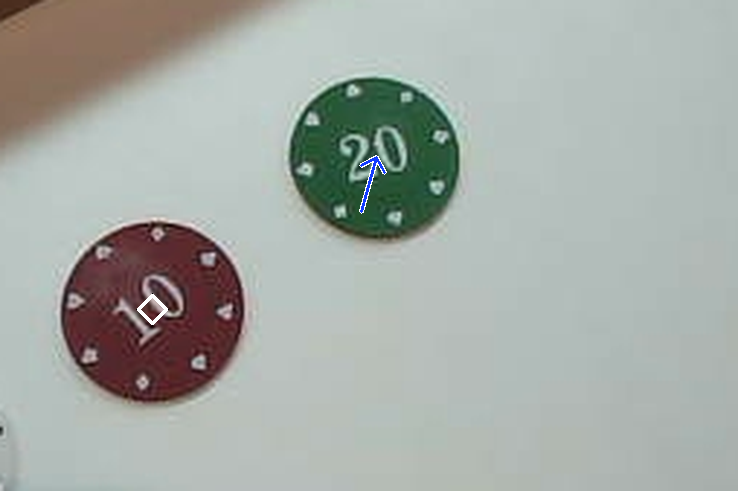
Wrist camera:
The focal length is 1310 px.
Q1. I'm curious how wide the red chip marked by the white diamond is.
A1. about 4.0 centimeters

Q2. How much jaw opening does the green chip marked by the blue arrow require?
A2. about 3.8 centimeters

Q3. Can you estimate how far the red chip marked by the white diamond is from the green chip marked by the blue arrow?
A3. about 6.1 centimeters

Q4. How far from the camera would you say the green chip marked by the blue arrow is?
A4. about 29.9 centimeters

